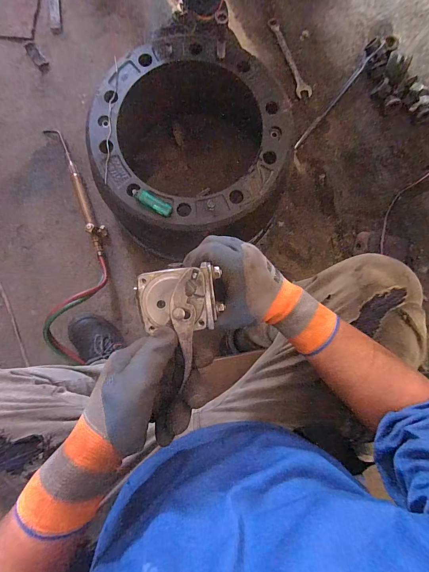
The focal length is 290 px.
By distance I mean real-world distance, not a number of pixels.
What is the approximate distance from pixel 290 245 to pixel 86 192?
0.578 metres

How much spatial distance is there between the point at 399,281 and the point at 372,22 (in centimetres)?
95.7

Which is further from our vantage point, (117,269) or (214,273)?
(117,269)

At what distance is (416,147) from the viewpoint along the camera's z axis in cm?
84.2

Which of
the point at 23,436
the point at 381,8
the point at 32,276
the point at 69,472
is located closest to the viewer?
the point at 69,472

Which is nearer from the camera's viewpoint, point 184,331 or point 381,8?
point 184,331

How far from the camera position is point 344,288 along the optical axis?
0.385 meters

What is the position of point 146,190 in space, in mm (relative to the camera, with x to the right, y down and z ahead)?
(-127, -178, 543)

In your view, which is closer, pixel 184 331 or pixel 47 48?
pixel 184 331

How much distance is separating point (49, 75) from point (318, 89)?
0.772 meters

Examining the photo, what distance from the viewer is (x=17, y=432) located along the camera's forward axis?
34.7 centimetres

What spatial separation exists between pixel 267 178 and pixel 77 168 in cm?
53.7

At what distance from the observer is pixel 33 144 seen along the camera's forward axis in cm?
81.1

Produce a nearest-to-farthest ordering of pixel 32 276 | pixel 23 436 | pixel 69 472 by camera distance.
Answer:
1. pixel 69 472
2. pixel 23 436
3. pixel 32 276

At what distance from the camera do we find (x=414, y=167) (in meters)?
0.836

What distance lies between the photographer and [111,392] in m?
0.233

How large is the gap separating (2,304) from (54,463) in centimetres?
70.8

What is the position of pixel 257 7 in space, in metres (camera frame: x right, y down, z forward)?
(0.126, -0.824, 0.859)

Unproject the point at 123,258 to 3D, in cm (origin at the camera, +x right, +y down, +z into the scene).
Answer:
(-25.3, -7.7, 80.8)

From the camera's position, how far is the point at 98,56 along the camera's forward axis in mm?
844

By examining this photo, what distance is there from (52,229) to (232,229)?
0.534 m

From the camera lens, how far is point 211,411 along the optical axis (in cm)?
44.0

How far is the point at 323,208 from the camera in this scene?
0.827m
